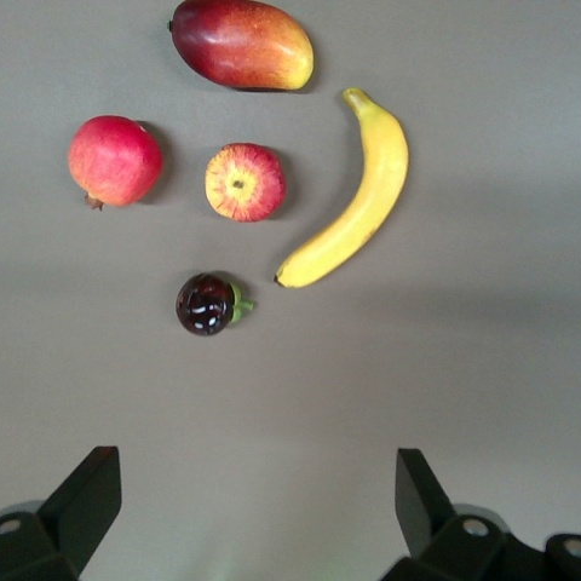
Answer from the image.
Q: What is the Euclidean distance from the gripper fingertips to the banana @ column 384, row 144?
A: 322 mm
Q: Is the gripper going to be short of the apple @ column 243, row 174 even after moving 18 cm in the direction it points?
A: Yes
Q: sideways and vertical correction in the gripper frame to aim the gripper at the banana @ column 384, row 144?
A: Right 94 mm; up 171 mm
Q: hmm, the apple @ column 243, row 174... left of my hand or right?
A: Left
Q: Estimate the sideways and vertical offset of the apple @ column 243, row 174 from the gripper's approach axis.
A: Left 27 mm; up 143 mm
